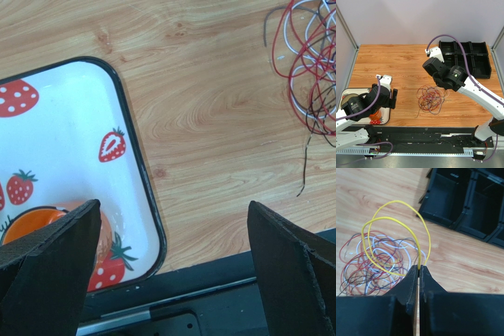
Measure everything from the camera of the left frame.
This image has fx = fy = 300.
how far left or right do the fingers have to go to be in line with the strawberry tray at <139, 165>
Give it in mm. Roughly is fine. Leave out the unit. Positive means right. -42
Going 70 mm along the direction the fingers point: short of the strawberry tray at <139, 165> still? Yes
